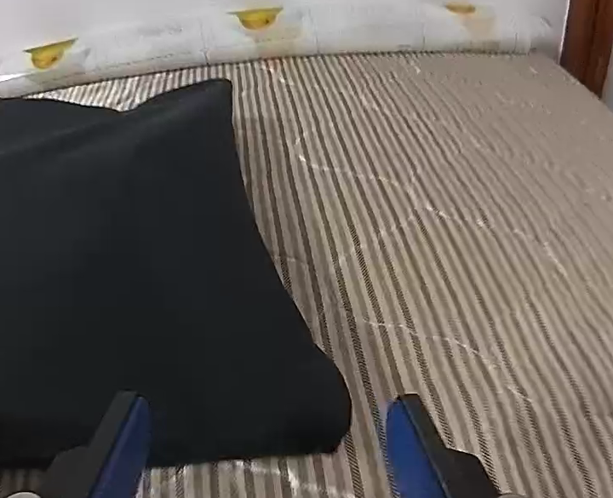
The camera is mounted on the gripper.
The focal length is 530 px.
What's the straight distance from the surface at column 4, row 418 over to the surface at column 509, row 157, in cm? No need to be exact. roughly 39 cm
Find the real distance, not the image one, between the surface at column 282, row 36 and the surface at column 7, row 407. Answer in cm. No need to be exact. roughly 47 cm
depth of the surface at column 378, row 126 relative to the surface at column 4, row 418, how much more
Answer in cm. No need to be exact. roughly 27 cm
